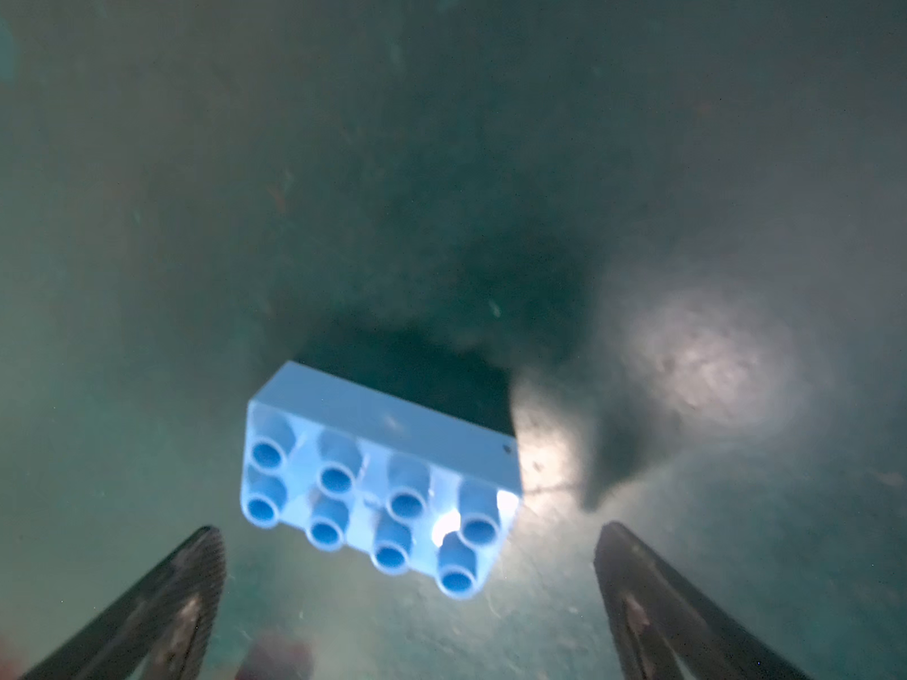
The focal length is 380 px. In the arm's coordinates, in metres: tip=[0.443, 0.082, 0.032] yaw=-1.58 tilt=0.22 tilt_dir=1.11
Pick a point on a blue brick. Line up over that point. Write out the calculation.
Blue brick: at (399, 483)
Going straight down, the gripper lands at: (400, 553)
Error right in the picture: about 0.001 m
Error up in the picture: about 0.025 m
Picture right, in the arm's axes = (cos(yaw), sin(yaw)) = (cos(-1.58), sin(-1.58)) = (-0.009, -1.000)
Picture up, in the arm's axes = (-sin(yaw), cos(yaw)) = (1.000, -0.009)
Move = error right * picture right + error up * picture up = 0.001 * (-0.009, -1.000) + 0.025 * (1.000, -0.009) = (0.025, -0.001) m
Target = tip + move = (0.443, 0.082) + (0.025, -0.001) = (0.468, 0.081) m
Distance to move = sqrt(0.025^2 + (-0.001)^2) = 0.025 m
Lined up before the move (within 0.02 m)? 0.025 >= 0.02, so no
